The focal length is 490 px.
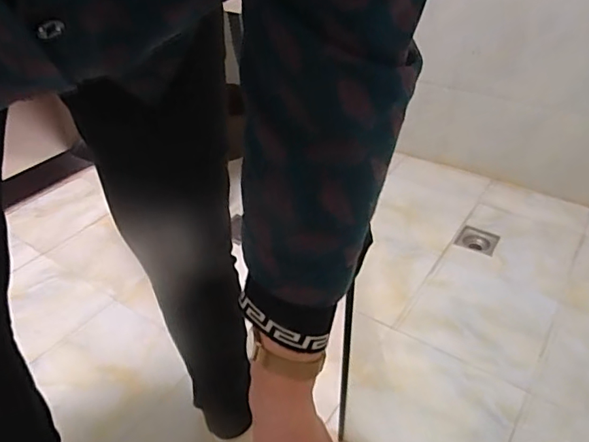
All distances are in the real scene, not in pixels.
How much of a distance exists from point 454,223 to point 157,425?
814 millimetres

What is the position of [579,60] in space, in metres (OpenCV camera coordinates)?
(0.711, -0.400, 1.225)

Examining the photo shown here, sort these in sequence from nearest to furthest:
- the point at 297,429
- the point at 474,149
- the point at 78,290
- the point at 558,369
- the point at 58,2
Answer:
1. the point at 58,2
2. the point at 297,429
3. the point at 558,369
4. the point at 78,290
5. the point at 474,149

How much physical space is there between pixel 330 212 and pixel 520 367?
2.532 feet

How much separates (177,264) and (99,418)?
449 mm

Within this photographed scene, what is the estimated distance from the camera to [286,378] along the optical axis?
352 mm

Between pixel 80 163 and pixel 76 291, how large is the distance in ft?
1.66

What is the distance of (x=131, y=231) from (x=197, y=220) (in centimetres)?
7.9

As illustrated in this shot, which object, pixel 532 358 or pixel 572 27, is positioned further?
pixel 572 27

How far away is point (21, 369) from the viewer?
62.9 centimetres

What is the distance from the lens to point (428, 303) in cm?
106.3

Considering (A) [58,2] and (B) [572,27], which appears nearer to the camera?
(A) [58,2]

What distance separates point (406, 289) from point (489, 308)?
17.7 cm

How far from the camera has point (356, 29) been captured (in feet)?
0.81

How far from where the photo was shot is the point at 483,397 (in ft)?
2.84

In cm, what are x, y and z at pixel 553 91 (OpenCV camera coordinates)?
(68.1, -34.0, 129.2)

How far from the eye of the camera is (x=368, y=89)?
0.874ft

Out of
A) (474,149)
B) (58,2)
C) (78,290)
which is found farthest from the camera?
(474,149)

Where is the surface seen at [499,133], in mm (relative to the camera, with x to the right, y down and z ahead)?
(588, -252, 1410)

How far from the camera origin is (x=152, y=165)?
58.5 centimetres

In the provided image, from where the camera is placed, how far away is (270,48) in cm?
27.7

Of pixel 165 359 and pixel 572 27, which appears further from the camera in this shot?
pixel 572 27

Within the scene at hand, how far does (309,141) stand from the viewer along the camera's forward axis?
0.29 meters
